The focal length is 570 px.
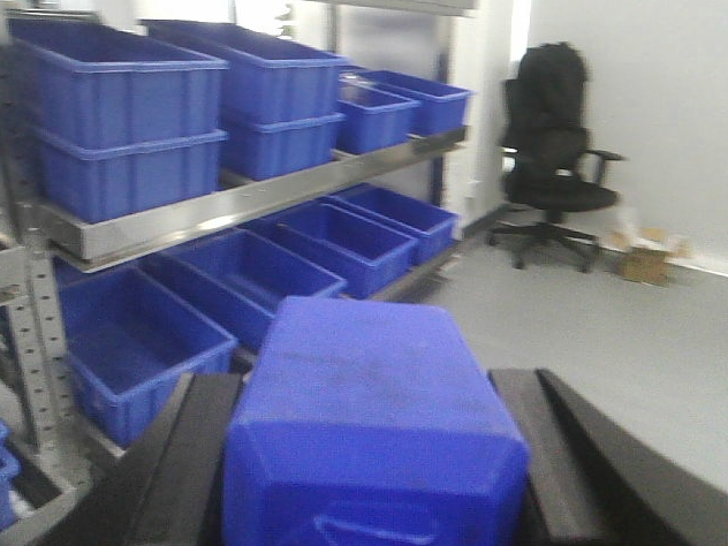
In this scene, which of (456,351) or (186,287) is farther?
(186,287)

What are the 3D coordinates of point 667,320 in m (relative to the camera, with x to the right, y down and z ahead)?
(1.382, 0.217, 2.595)

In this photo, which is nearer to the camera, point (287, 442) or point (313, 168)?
point (287, 442)

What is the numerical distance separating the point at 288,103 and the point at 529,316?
61.62 inches

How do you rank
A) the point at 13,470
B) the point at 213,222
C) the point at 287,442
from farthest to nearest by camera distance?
the point at 213,222 > the point at 13,470 > the point at 287,442

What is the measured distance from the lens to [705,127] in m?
2.998

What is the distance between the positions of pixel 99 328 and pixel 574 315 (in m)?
2.044

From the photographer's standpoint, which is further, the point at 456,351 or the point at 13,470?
the point at 13,470

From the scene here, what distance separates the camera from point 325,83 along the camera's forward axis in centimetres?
163.0

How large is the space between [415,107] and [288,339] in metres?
2.337

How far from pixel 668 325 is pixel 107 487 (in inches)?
111.94

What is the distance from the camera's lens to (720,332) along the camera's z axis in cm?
250.0

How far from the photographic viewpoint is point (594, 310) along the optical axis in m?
2.677

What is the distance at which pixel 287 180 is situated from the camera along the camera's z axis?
165.2cm

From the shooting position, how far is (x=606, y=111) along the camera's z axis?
3259mm

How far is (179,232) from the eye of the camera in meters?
1.356

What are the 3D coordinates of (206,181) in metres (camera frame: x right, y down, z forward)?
(-0.397, -0.232, 1.423)

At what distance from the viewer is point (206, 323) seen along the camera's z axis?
1269 mm

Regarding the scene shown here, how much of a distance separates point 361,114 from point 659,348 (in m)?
1.554

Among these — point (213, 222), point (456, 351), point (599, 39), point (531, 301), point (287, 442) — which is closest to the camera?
point (287, 442)

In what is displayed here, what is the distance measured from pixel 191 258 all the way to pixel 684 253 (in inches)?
106.70

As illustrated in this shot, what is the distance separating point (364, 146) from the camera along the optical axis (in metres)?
1.992

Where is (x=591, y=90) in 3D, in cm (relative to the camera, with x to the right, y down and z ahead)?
(132.6, -106.7, 327.7)
